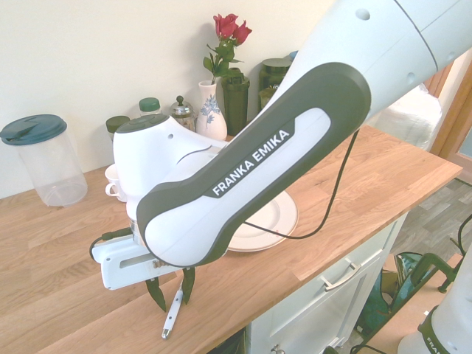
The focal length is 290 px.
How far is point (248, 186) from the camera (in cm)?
24.6
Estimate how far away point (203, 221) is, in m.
0.261
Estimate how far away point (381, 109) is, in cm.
24.2
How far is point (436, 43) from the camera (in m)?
0.229
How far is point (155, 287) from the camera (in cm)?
48.0
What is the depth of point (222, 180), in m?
0.246
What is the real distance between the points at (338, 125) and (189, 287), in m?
0.405
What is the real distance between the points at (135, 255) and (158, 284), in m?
0.081
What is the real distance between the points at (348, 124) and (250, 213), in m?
0.110
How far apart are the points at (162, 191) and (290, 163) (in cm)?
12.0
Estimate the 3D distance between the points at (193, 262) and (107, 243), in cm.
20.0
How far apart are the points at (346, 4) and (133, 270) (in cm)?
42.4
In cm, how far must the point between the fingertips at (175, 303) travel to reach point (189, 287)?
5.0
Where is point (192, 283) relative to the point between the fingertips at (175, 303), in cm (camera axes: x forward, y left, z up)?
-2.3, -3.3, 4.5
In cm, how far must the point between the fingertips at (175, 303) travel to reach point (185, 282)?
6.1
